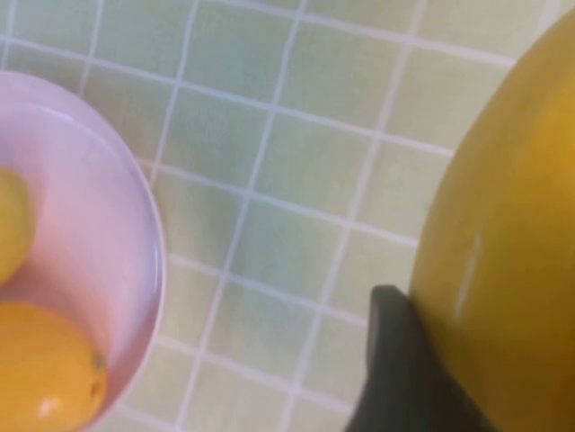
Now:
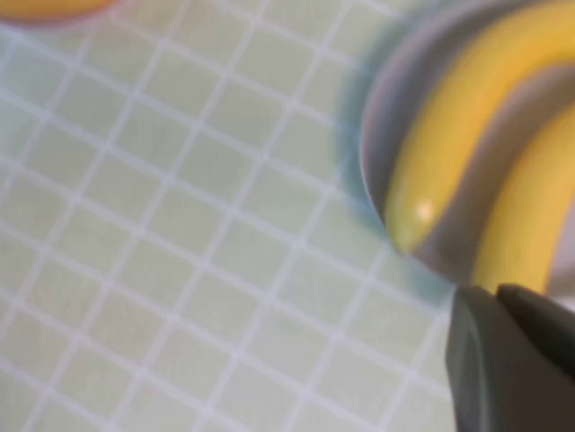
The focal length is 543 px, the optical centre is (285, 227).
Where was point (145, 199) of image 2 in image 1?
out of view
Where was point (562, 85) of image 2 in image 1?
out of view
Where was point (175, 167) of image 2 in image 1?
out of view
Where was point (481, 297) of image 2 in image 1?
on the gripper
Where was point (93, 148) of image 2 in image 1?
out of view
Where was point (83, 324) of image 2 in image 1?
out of view
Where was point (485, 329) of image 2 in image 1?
on the gripper
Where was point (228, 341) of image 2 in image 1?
out of view
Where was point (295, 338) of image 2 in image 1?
out of view
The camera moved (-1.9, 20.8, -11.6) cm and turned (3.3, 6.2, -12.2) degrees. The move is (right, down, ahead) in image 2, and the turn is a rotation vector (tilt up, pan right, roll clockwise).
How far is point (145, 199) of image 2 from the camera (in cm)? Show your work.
Same point in image 1: out of view, so can't triangulate
Estimated depth ≈ 36.1 cm
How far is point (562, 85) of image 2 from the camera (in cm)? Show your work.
Same point in image 1: out of view, so can't triangulate
Estimated depth ≈ 33.2 cm
